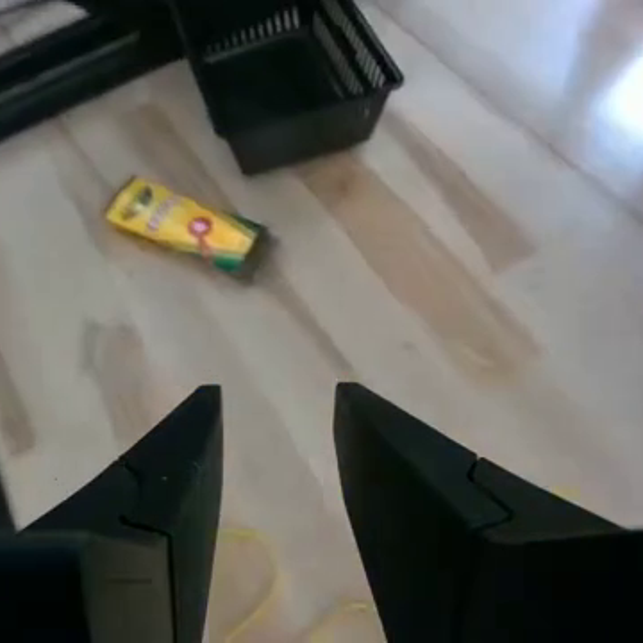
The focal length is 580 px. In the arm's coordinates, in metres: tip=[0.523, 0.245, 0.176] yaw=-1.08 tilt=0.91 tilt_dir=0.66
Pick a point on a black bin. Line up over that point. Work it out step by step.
Black bin: pixel (290, 81)
Where the gripper would land: (343, 562)
Offset right in the picture ~ -0.010 m
Offset up in the picture ~ 0.321 m
Picture right, in the arm's axes = (cos(yaw), sin(yaw)) = (cos(-1.08), sin(-1.08)) = (0.471, -0.882)
Picture up, in the arm's axes = (-sin(yaw), cos(yaw)) = (0.882, 0.471)
Move = offset right * picture right + offset up * picture up = -0.010 * (0.471, -0.882) + 0.321 * (0.882, 0.471) = (0.278, 0.160) m
Target = tip + move = (0.523, 0.245) + (0.278, 0.160) = (0.801, 0.405) m
Length of the move = sqrt(0.278**2 + 0.160**2) = 0.321 m
Already lined up (within 0.02 m)? 0.321 >= 0.02, so no
